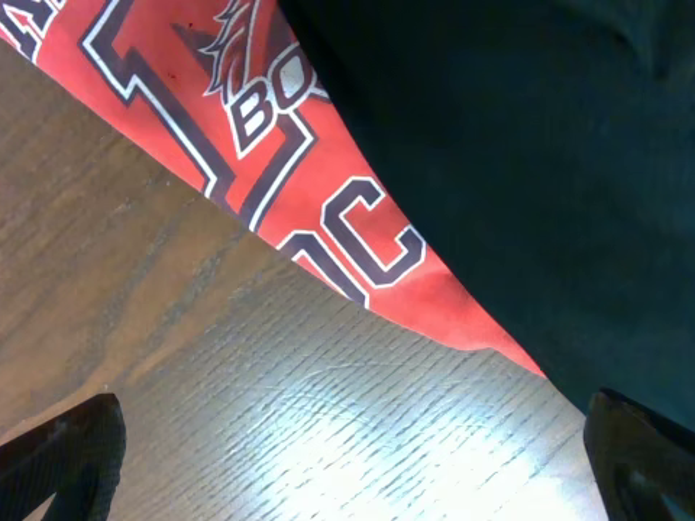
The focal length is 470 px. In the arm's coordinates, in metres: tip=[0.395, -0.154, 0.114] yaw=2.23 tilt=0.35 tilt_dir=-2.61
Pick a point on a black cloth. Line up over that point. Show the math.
Black cloth: at (584, 130)
Spot straight below the gripper: (339, 312)
Gap right in the image ≈ 0.103 m
Gap up in the image ≈ 0.081 m
Image right, in the arm's axes = (cos(yaw), sin(yaw)) = (cos(2.23), sin(2.23)) = (-0.612, 0.790)
Image up, in the arm's axes = (-sin(yaw), cos(yaw)) = (-0.790, -0.612)
Move = gap right * image right + gap up * image up = 0.103 * (-0.612, 0.790) + 0.081 * (-0.790, -0.612) = (-0.127, 0.032) m
New position = tip + move = (0.395, -0.154) + (-0.127, 0.032) = (0.268, -0.122) m
Distance to move = sqrt((-0.127)^2 + 0.032^2) = 0.131 m
Lined up before moving (within 0.02 m)? 0.131 >= 0.02, so no
